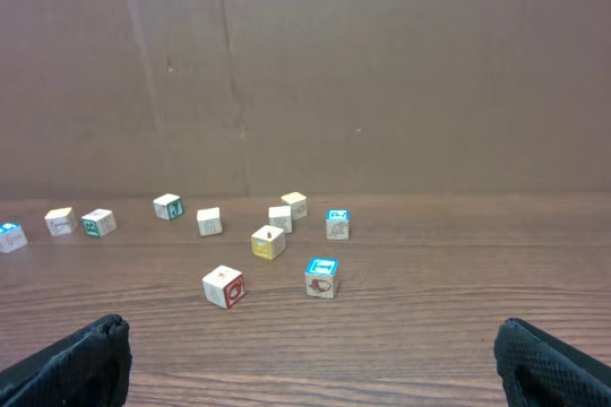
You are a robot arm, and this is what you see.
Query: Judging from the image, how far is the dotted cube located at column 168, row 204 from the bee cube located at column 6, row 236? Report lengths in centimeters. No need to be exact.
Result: 21 centimetres.
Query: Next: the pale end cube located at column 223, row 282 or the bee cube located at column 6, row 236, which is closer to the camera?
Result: The pale end cube.
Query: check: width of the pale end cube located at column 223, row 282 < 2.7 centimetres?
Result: Nope.
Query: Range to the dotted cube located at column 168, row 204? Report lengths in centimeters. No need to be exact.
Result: 56 centimetres.
